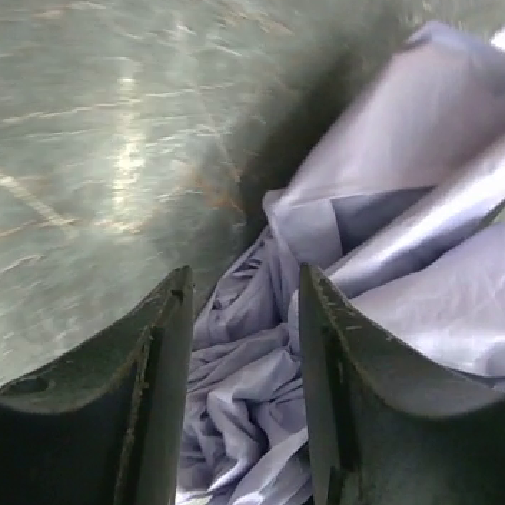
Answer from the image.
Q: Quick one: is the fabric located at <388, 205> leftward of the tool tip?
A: No.
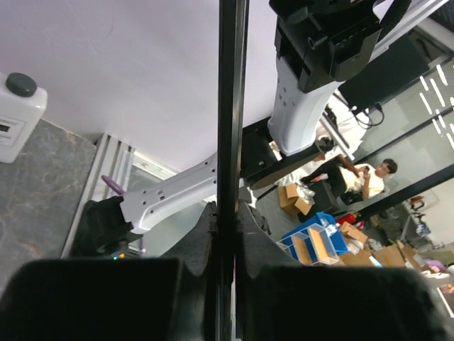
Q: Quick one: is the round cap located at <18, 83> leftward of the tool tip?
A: Yes.
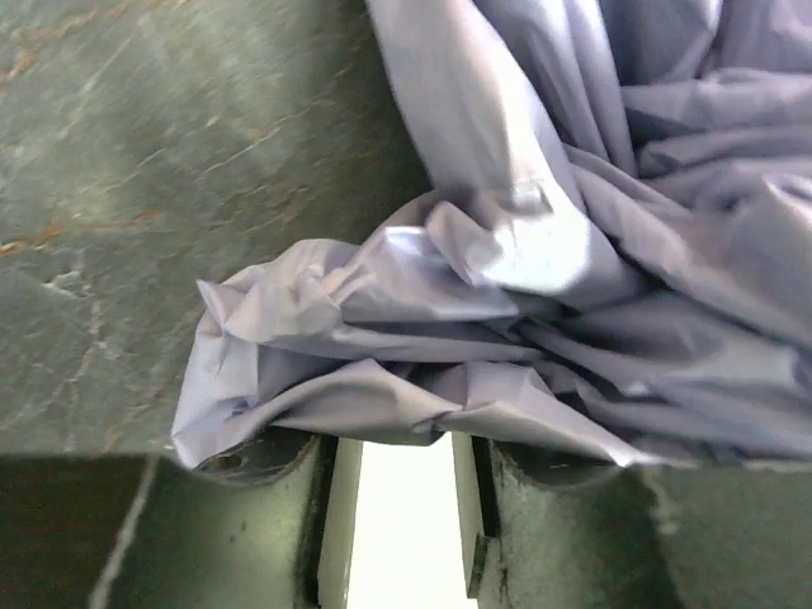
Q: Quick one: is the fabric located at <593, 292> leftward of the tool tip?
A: No.
